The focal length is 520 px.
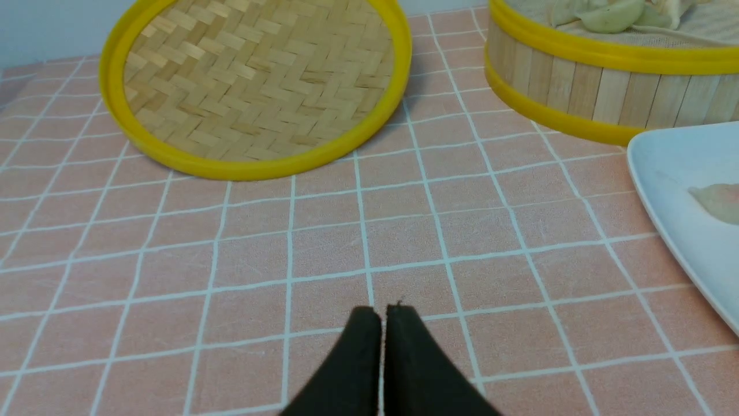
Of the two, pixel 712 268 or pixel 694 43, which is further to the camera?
pixel 694 43

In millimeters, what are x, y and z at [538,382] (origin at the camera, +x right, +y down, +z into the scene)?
(81, 82, 254)

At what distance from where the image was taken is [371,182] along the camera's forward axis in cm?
38.0

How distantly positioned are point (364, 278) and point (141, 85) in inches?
10.71

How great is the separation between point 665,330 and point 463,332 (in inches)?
4.05

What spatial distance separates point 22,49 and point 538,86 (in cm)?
54.7

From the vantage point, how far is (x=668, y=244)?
0.933 ft

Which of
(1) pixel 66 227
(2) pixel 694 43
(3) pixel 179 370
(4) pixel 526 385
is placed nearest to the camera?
(4) pixel 526 385

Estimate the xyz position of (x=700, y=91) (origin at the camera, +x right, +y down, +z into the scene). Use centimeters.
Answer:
(21.6, -8.1, 34.4)

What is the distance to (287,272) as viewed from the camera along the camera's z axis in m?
0.32

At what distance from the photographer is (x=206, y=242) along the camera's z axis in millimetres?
346

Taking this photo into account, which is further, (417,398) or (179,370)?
(179,370)

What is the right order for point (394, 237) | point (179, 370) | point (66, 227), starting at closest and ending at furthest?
point (179, 370)
point (394, 237)
point (66, 227)

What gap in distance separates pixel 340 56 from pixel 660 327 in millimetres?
335

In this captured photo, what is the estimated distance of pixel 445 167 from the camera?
384mm

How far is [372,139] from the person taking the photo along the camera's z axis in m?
0.42

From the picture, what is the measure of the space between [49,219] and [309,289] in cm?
20.9

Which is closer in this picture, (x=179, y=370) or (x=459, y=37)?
(x=179, y=370)

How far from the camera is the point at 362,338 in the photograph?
0.10 m

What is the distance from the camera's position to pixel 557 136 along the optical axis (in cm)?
39.9

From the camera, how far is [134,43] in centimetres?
45.7

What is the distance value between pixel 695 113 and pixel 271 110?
31.8 centimetres

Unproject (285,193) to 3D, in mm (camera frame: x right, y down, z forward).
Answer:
(-62, -15, 378)
